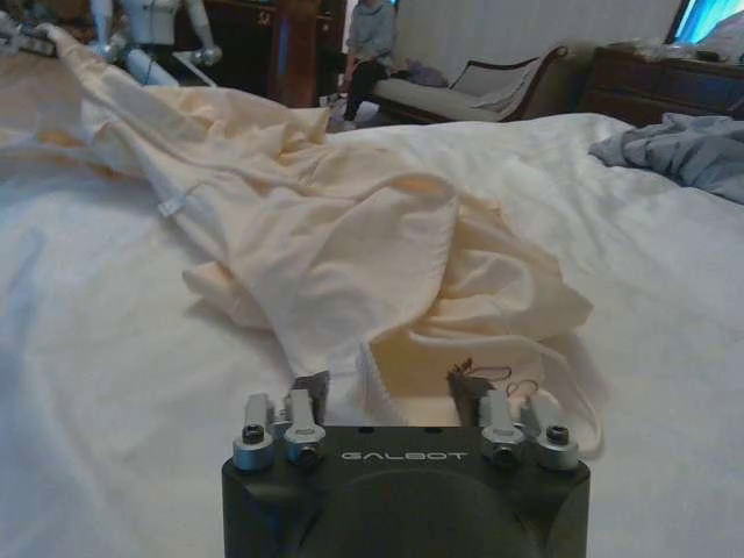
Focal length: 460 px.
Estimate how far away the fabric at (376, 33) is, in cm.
383.3
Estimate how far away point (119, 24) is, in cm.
220.4
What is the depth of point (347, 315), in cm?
27.4
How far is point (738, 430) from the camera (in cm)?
29.7
